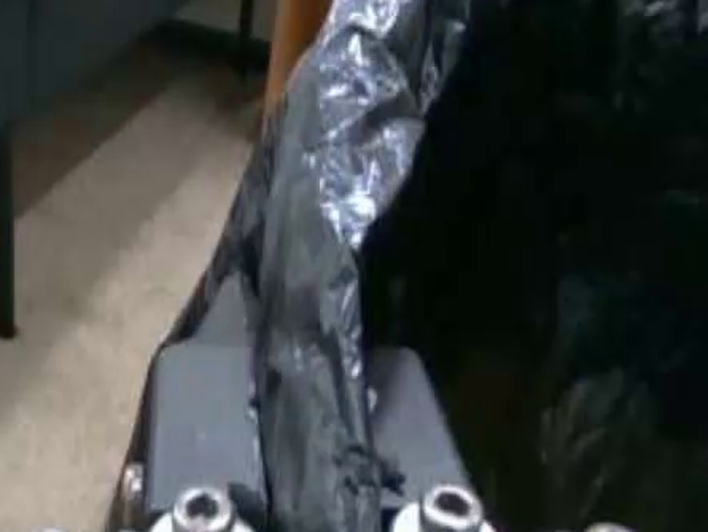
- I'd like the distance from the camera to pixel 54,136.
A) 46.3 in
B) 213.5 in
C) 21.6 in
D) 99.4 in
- A
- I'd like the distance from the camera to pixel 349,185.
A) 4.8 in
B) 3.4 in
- A
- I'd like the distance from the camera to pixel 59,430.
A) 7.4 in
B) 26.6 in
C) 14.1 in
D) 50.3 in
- B
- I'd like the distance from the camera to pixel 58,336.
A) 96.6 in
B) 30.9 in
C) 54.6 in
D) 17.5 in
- B
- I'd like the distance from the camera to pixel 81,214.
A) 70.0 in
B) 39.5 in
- B
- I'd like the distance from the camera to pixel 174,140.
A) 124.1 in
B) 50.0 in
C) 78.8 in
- B
